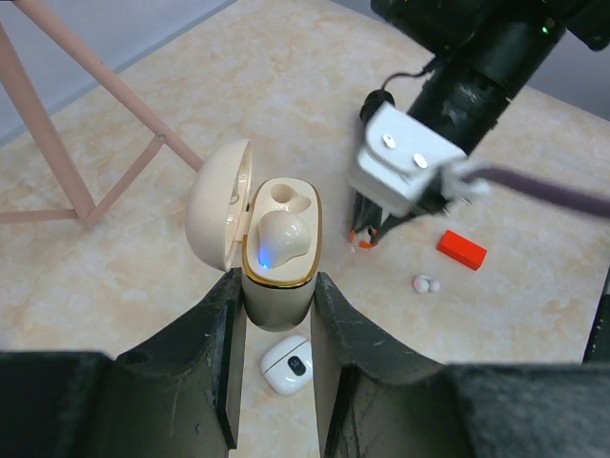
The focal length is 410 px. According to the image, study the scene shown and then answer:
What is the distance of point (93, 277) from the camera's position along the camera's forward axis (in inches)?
16.77

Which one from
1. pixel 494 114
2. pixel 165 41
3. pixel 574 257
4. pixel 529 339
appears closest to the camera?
pixel 494 114

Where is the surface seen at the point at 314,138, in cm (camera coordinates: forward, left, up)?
(57.8, -1.2, 12.6)

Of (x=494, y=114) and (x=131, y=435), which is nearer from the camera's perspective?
(x=131, y=435)

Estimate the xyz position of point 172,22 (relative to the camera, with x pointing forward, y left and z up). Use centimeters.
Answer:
(69.2, 22.8, 35.6)

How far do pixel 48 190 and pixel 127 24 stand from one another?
0.308 m

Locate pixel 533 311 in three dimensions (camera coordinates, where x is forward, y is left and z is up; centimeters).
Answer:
(46.8, -25.0, -9.1)

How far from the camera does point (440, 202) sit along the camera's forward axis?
8.93 inches

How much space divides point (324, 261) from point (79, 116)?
397 mm

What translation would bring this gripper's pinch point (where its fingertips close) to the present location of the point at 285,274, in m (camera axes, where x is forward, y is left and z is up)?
(-0.037, -0.005, 0.007)

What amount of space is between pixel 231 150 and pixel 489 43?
221mm

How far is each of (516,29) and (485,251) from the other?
282mm

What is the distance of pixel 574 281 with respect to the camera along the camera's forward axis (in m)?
0.496

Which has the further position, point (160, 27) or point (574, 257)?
point (160, 27)

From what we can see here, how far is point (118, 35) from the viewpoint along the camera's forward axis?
61.5 cm

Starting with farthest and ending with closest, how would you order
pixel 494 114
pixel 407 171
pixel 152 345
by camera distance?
pixel 494 114 → pixel 407 171 → pixel 152 345

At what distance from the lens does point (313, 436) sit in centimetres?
37.0

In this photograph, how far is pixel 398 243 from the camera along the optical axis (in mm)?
498

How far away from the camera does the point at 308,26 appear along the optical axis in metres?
0.735

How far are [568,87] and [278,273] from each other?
2.654 feet

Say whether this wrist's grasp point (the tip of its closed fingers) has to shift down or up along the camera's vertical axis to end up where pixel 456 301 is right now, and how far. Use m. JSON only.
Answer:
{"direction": "down", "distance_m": 0.061}

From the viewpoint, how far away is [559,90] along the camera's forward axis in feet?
2.425

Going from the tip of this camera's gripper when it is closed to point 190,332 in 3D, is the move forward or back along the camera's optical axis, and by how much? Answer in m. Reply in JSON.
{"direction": "back", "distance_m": 0.061}

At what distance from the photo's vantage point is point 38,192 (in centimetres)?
47.5

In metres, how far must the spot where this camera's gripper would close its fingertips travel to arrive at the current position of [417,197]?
0.109

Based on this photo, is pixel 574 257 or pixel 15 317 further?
pixel 574 257

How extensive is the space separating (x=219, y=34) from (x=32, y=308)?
0.525 m
